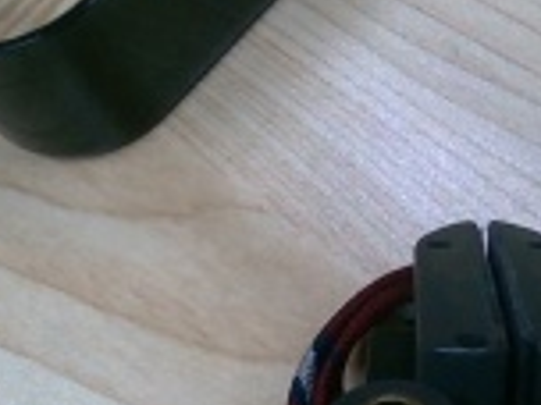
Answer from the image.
### what is the distance from camera to pixel x=254, y=23 minus the distance to the dark red patterned strap at pixel x=325, y=353
4.9 cm

### Depth reading at pixel x=201, y=175?
13.1 cm

### The dark red patterned strap at pixel x=325, y=353 is how far from pixel x=254, y=23?
7.0 cm

### Can you tell how far pixel x=436, y=90 is from the camera?
12.9 cm

### Camera-to-pixel x=393, y=76 range?
13.2 cm

### Q: distance between pixel x=436, y=90 and pixel x=201, y=175?
4.1 cm

### how far away is pixel x=229, y=285 from the camera in this shot
12.2 cm

